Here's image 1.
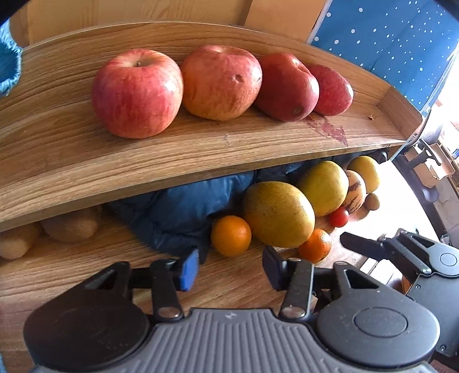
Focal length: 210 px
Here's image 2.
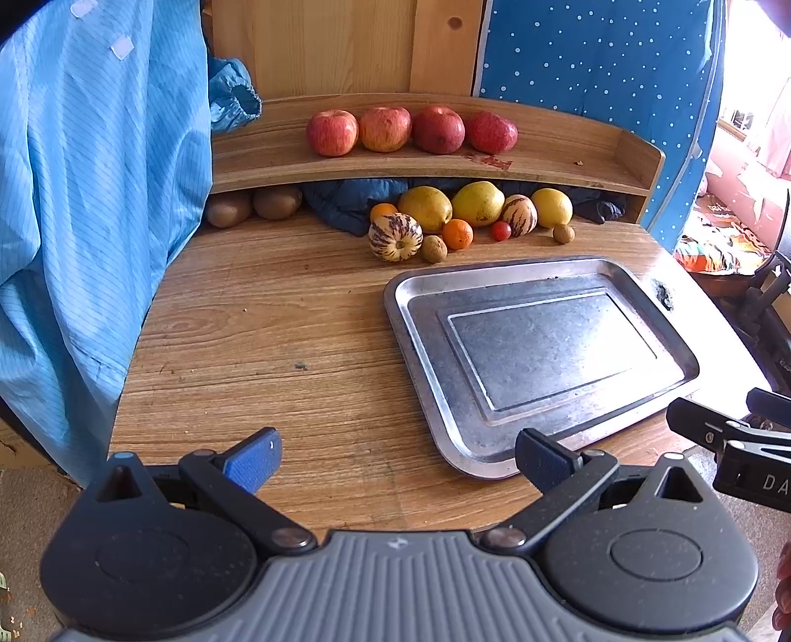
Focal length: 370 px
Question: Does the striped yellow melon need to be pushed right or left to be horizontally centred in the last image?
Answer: left

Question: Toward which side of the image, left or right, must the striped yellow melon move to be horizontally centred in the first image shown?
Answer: left

